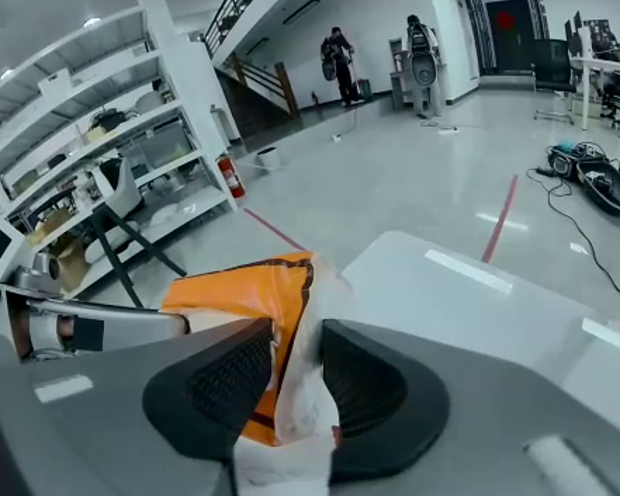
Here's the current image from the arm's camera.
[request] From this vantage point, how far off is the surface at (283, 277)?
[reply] 0.12 m from the camera.
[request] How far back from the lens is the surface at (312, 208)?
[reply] It's about 1.39 m away.
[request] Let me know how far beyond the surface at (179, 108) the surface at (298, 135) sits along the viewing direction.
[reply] by 1.07 m
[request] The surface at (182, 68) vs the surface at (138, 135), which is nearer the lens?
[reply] The surface at (182, 68) sits closer.
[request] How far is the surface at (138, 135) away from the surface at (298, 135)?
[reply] The distance is about 1.79 m.
